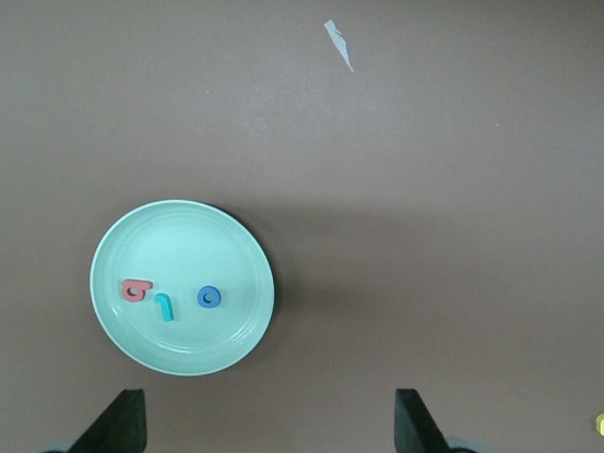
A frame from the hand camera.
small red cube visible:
NO
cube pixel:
not in this picture
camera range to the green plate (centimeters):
46.5
